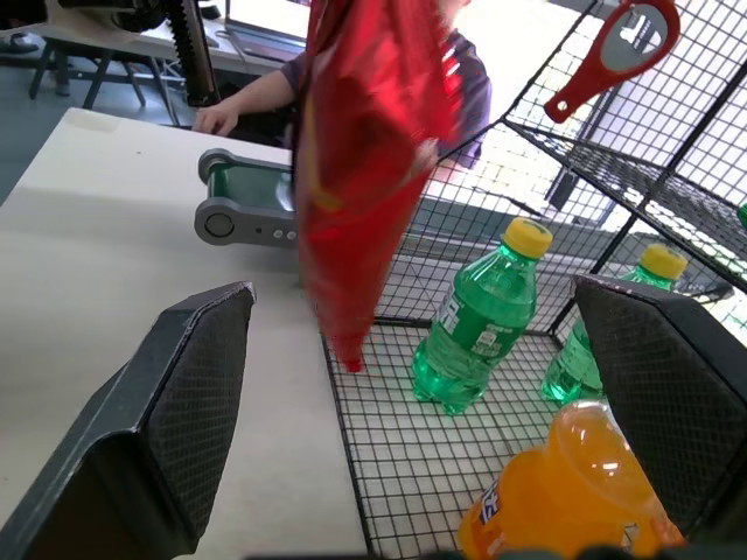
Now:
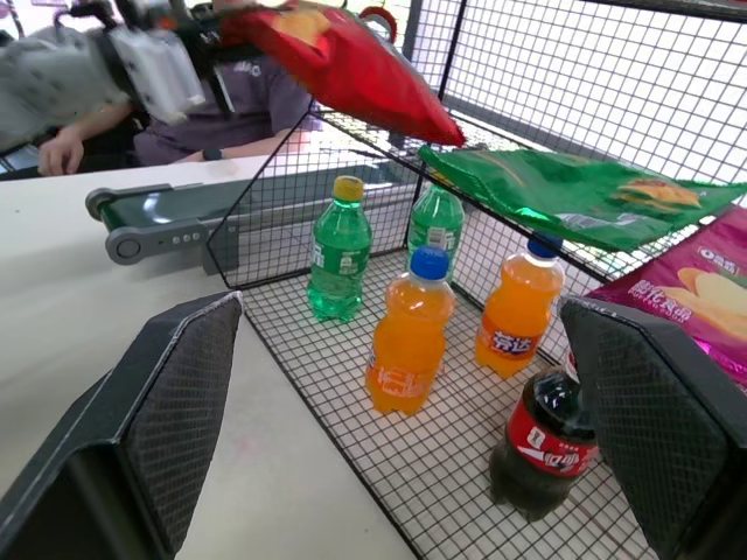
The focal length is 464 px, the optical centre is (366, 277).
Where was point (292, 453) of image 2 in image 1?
out of view
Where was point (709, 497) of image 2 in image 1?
on the gripper
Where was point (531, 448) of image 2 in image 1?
out of view
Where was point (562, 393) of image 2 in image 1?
out of view
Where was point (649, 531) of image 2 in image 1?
on the gripper
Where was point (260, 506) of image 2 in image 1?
out of view
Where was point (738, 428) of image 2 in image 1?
on the gripper
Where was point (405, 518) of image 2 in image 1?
out of view
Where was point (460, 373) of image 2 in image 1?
out of view
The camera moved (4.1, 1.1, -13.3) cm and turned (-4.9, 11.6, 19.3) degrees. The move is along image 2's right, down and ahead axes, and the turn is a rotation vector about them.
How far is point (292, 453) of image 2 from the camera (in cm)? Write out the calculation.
In image 1: out of view, so can't triangulate
Estimated depth ≈ 36.6 cm
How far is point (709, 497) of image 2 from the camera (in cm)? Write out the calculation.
In image 1: it moves with the camera, so can't triangulate
Estimated depth ≈ 6.1 cm
